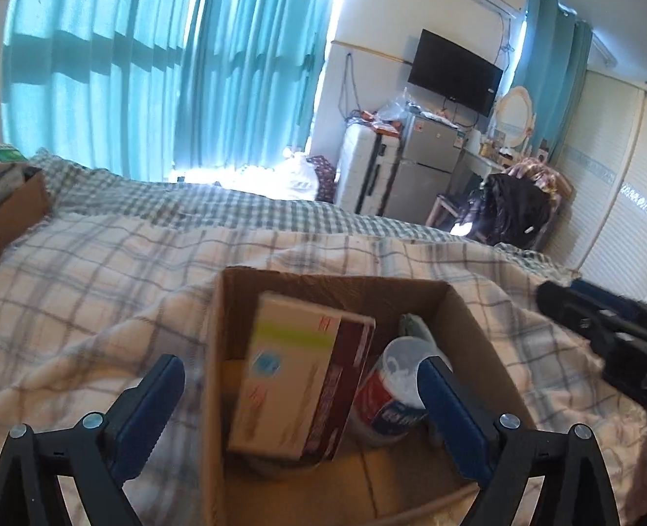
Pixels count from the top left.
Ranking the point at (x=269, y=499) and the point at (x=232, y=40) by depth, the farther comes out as the point at (x=232, y=40).
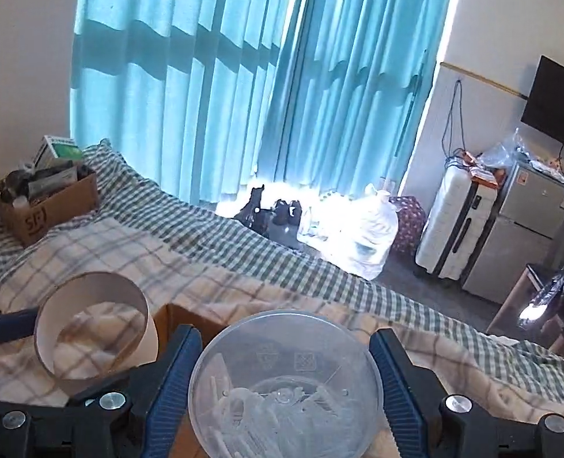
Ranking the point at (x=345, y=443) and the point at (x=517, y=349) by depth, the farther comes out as the point at (x=517, y=349).
